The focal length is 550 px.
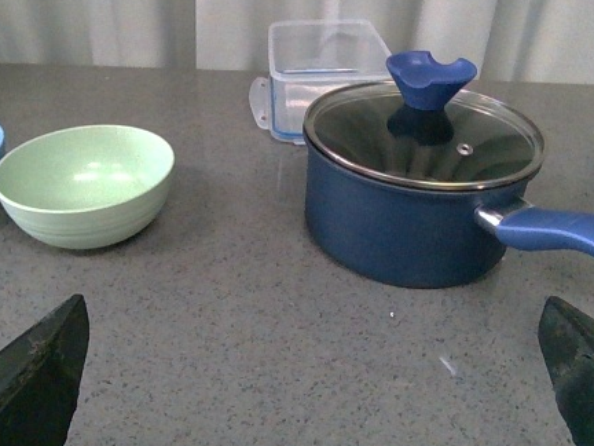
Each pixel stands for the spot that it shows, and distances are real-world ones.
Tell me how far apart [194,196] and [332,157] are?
0.538 ft

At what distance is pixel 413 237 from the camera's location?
0.37 m

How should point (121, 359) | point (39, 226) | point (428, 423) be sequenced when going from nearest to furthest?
point (428, 423)
point (121, 359)
point (39, 226)

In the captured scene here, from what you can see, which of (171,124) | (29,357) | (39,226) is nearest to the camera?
(29,357)

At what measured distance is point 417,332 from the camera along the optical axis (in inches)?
14.21

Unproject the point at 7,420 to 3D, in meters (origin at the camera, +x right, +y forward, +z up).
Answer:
(-0.039, 0.072, -0.026)

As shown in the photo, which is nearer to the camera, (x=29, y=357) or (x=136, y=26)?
(x=29, y=357)

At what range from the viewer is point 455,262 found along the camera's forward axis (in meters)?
0.38

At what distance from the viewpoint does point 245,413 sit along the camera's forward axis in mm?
304

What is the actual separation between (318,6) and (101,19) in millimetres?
298

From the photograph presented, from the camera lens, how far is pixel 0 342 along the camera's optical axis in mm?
334

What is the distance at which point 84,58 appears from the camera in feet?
2.49

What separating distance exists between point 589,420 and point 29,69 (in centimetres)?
80.7

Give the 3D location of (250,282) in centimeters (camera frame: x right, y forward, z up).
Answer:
(-3.3, 39.1, -4.2)

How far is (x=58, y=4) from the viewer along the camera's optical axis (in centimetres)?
72.4

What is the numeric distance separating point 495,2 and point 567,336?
71.0 centimetres

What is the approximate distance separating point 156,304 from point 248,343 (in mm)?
71

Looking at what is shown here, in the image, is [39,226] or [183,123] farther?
[183,123]

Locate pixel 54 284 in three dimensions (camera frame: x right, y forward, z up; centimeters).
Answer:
(-17.2, 38.0, -4.3)

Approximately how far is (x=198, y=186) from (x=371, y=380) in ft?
0.81

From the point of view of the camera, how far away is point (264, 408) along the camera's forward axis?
308mm

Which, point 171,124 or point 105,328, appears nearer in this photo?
point 105,328

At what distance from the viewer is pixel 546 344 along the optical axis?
104mm
